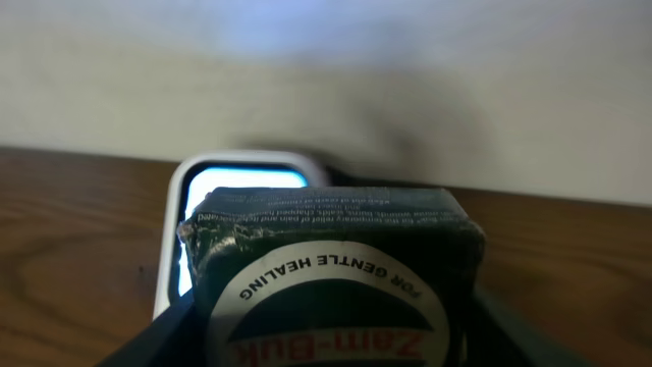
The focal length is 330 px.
Can you tell me whether the point at (33, 74) or the point at (180, 320) is closer to the camera? Answer: Should be the point at (180, 320).
Can you tell me whether the point at (223, 24) or the point at (357, 96) is closer to the camera? Answer: Should be the point at (223, 24).
Can you tell me whether the point at (195, 139) or the point at (280, 162) is closer to the camera? Answer: Should be the point at (280, 162).
Could you estimate how far the point at (199, 333) is from the camera? Round it. Answer: The point at (199, 333) sits about 0.08 m away.
